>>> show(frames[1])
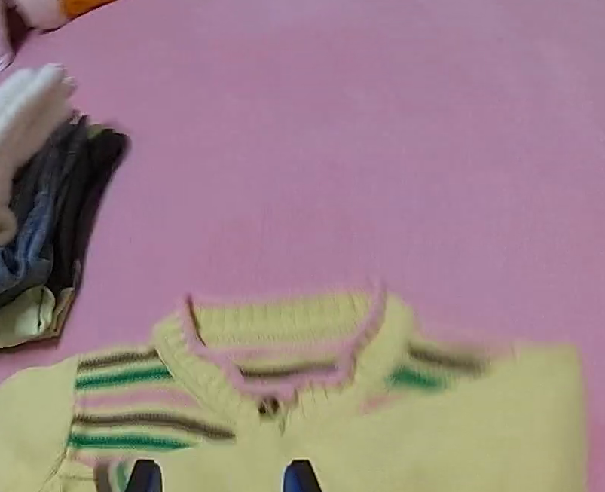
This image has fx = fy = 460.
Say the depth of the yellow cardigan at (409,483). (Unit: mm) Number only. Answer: 203
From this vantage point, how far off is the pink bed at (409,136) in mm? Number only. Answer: 387
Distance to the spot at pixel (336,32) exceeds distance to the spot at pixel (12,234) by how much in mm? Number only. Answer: 229
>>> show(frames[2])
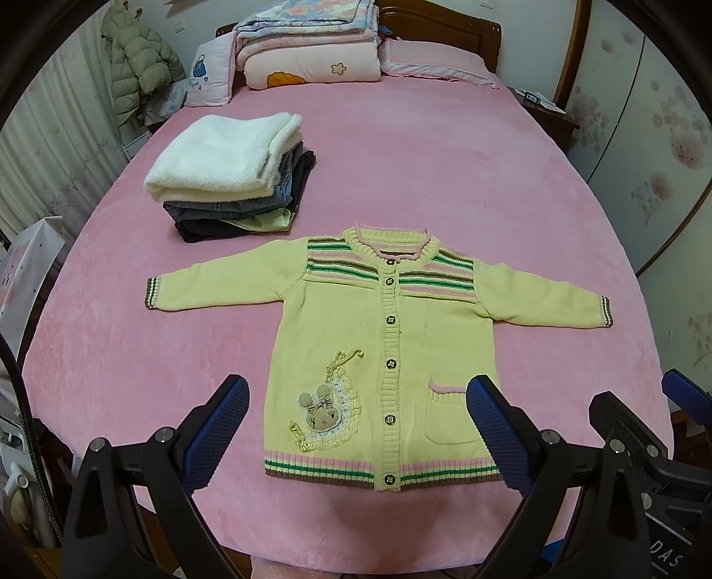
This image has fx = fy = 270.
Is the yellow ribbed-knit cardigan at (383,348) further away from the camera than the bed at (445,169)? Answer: Nope.
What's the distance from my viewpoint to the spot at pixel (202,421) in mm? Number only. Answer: 77
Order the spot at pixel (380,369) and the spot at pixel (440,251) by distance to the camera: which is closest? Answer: spot at pixel (380,369)
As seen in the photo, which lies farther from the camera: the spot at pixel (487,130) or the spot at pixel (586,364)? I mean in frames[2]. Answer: spot at pixel (487,130)
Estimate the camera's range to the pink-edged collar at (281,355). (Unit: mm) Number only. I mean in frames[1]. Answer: 269
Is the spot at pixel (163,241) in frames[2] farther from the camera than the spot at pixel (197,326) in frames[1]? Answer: Yep.
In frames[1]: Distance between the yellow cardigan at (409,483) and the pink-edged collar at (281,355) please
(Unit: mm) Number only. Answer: 108
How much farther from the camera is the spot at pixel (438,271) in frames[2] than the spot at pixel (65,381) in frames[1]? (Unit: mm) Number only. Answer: 139
